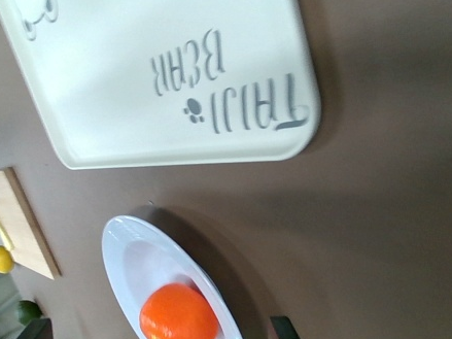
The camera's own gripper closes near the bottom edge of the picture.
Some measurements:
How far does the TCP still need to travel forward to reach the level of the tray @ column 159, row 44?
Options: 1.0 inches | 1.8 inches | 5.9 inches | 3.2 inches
5.9 inches
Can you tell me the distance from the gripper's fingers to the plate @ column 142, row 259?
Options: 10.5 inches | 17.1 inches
10.5 inches
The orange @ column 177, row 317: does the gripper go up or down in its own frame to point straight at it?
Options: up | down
down
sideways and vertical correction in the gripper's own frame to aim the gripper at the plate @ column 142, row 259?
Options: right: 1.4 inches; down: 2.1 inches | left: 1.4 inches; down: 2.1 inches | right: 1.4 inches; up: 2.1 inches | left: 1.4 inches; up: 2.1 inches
left: 1.4 inches; down: 2.1 inches
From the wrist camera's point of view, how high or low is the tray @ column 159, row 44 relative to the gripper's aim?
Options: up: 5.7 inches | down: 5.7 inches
up: 5.7 inches
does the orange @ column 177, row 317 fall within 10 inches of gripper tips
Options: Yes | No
Yes
